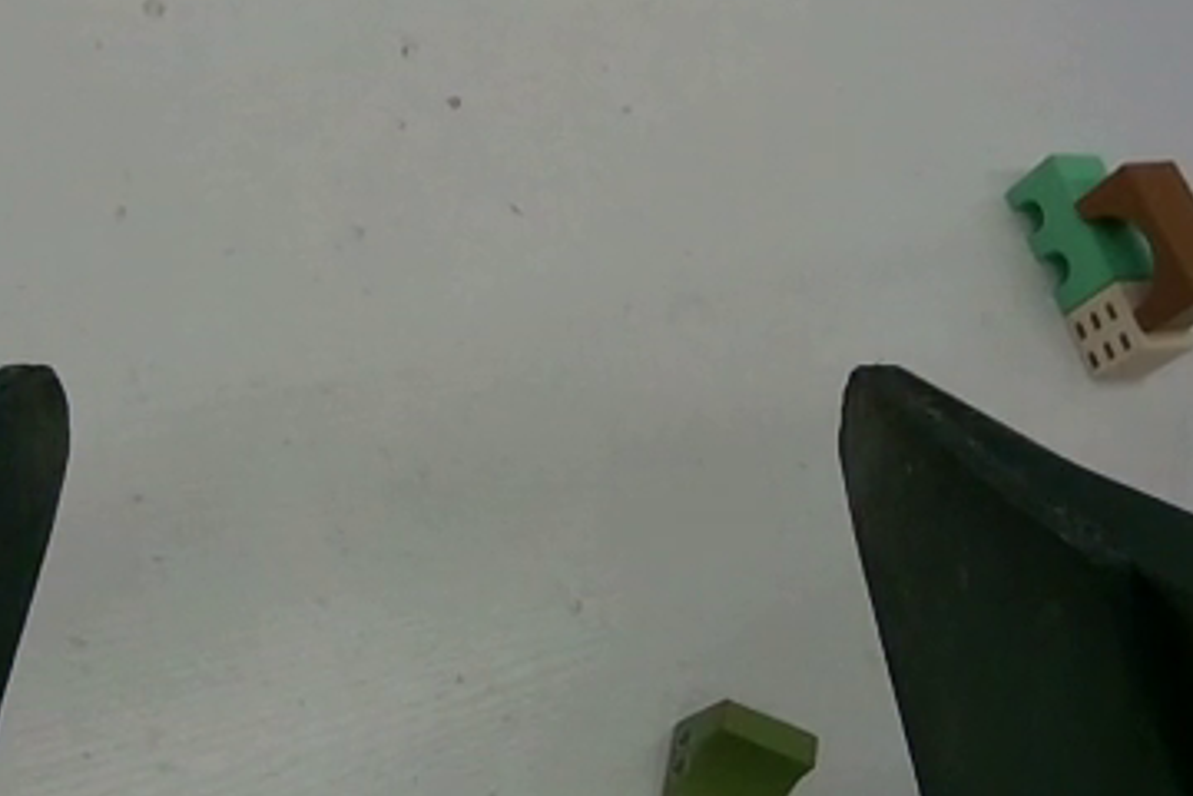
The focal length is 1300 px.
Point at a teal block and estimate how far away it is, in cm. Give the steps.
Location: (1081, 250)
Opposite edges: (1047, 162), (1106, 284)
Size in pixels = √((1106 − 1047)² + (284 − 162)²) = 136 px
Actual size ≈ 5.8 cm
Distance from the camera = focal length × actual size ÷ size in pixels = 1300 × 5.8 ÷ 136 = 55.4 cm
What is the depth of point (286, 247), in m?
0.410
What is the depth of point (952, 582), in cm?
11.6
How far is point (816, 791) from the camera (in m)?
0.383
